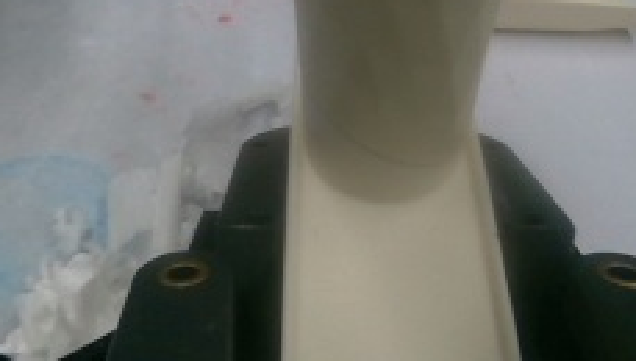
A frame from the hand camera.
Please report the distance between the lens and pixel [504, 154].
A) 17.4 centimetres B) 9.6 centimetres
B)
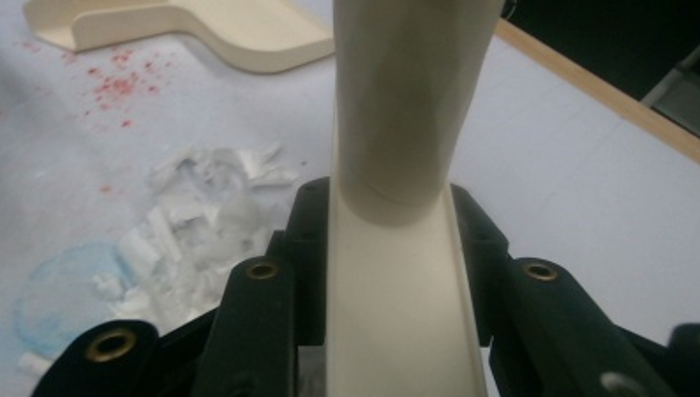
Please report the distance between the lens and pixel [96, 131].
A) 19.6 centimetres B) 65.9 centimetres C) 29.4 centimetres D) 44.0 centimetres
A)
